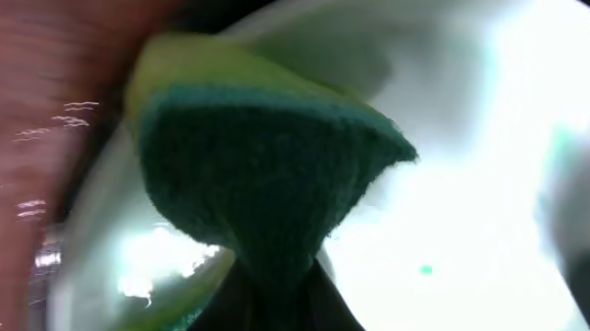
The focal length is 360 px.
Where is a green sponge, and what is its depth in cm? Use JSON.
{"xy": [264, 172], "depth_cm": 7.8}
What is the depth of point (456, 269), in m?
0.133
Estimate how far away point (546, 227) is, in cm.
12.5
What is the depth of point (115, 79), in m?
0.092
